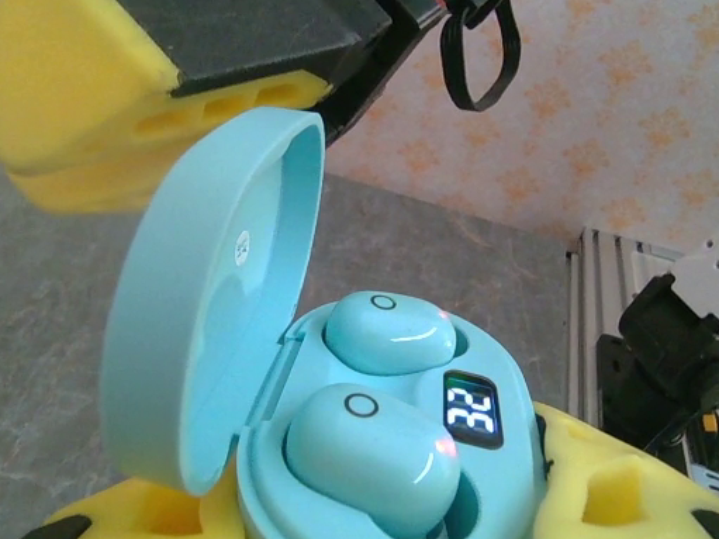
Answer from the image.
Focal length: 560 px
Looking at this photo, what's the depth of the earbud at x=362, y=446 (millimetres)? 61 millimetres
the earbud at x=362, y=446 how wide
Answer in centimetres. 1.3 centimetres
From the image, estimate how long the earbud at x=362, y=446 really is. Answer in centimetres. 2.0 centimetres
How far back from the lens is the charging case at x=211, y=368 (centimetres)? 7.7 centimetres
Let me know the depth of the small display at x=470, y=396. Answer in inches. 3.2 inches
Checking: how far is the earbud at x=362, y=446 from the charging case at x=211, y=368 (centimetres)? 2.7 centimetres
